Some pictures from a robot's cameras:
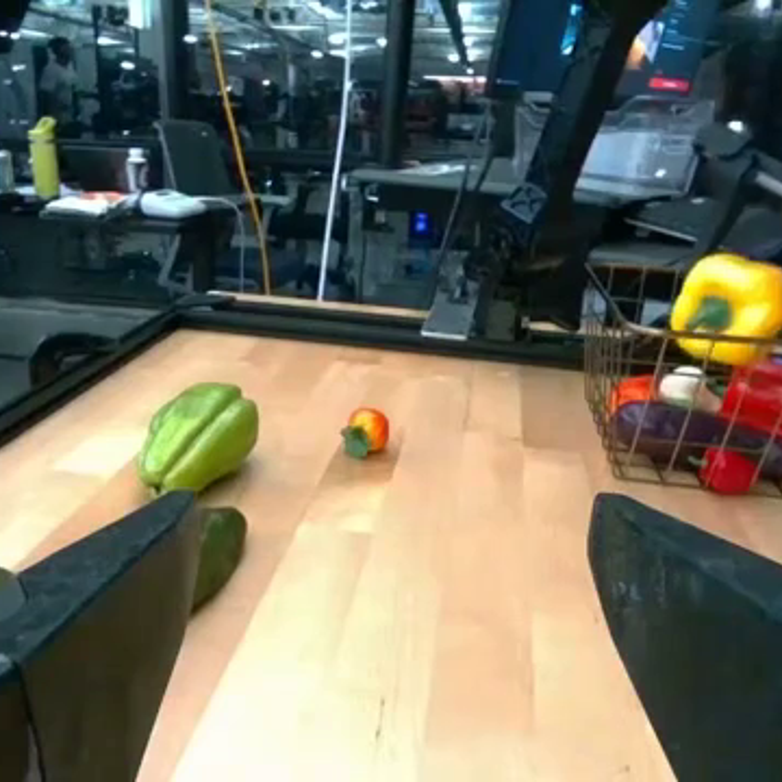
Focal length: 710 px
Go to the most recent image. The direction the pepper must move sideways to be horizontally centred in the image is right.
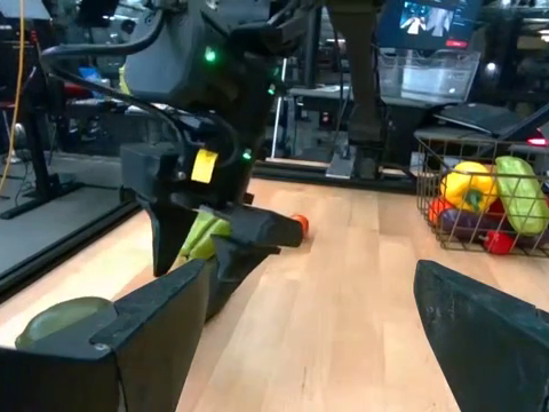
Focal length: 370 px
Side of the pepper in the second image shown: right.
